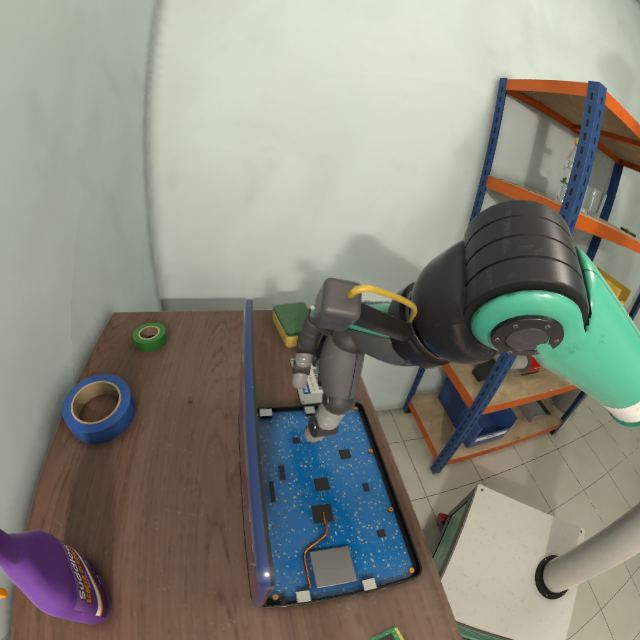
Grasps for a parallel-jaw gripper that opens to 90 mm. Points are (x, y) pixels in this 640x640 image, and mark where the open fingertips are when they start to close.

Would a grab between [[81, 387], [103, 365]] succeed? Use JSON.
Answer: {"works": false, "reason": "finger_hits_object"}

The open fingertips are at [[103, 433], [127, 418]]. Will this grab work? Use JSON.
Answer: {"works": false, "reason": "too_narrow"}

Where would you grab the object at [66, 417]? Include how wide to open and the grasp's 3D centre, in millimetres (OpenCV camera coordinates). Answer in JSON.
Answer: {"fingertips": [[113, 403], [136, 390]], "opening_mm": 42, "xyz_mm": [-287, 113, 397]}

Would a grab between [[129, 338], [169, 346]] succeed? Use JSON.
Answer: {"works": true}

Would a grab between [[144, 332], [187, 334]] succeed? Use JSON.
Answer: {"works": false, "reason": "finger_hits_object"}

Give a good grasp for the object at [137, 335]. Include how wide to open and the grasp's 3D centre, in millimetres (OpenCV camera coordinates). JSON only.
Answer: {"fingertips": [[130, 344], [171, 334]], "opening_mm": 82, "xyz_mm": [-303, 35, 513]}

